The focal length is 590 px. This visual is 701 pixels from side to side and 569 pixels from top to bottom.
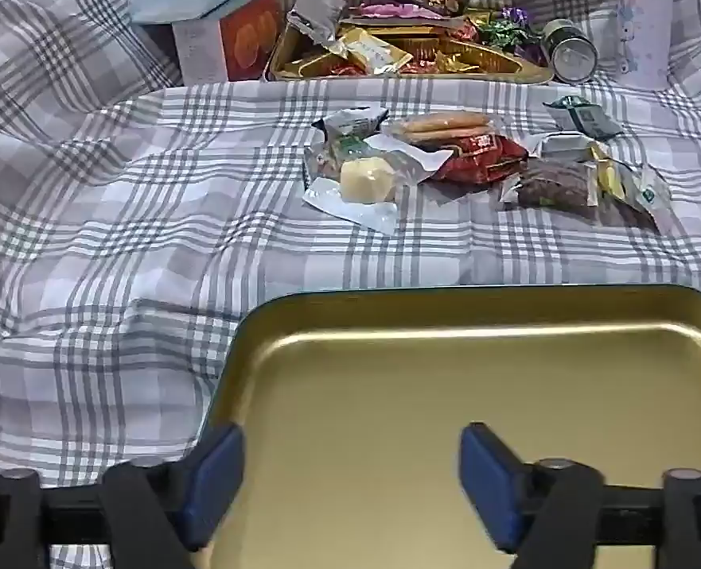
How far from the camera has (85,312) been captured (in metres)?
0.374

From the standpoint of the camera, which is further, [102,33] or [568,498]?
[102,33]

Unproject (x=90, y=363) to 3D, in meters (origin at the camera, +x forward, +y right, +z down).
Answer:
(0.362, -0.171, 0.051)

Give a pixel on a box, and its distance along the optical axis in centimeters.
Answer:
(230,37), 58.7 centimeters

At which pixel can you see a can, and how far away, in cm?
(572, 53), 58.6 cm

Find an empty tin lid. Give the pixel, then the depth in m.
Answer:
[477,407], 0.325 m

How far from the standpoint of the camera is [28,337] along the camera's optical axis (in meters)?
0.371

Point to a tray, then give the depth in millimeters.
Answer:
(524,75), 556 millimeters

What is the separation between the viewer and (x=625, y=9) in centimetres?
55.5

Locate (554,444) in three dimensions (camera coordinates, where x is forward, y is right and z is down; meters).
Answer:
(0.299, 0.111, 0.086)

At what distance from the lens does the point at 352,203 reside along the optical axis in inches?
17.16

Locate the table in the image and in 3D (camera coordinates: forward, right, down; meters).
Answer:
(31, 224), at (0.434, -0.261, -0.050)

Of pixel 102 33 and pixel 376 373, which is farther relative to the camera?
pixel 102 33

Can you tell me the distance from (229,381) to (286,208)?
0.162 metres

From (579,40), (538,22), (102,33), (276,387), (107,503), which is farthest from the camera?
(538,22)

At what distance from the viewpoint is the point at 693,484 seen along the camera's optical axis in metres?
0.082

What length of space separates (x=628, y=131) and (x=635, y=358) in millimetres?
269

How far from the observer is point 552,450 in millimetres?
297

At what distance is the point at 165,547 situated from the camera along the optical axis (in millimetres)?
71

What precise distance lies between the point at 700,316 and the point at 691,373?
4.1cm

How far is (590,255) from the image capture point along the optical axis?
36.7 centimetres

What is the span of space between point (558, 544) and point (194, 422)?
1.100 ft
